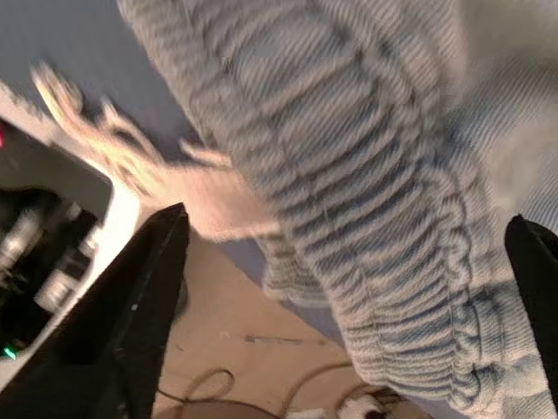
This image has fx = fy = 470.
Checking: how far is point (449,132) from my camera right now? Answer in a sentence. Along the camera's viewing axis, point (449,132) is 15 cm out.
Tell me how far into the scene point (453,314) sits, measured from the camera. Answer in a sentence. Measured from the camera, point (453,314) is 18 cm away.
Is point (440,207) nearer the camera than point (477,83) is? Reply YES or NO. NO
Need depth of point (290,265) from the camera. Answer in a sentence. Point (290,265) has a depth from the camera of 19 cm.
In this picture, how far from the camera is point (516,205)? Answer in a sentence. From the look of it, point (516,205) is 16 cm from the camera.
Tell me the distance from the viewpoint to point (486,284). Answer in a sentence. Point (486,284) lies at roughly 17 cm from the camera.
